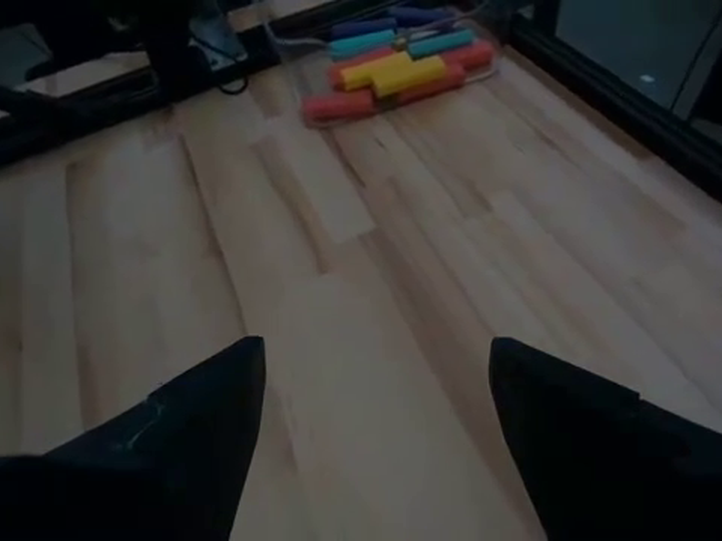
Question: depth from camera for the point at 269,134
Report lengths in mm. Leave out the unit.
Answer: 530

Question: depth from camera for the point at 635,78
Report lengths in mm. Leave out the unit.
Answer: 1864

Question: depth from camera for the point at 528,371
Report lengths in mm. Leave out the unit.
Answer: 90

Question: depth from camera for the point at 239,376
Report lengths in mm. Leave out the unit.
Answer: 84

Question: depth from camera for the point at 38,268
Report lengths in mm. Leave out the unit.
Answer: 448

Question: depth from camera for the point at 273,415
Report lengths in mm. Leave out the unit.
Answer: 340

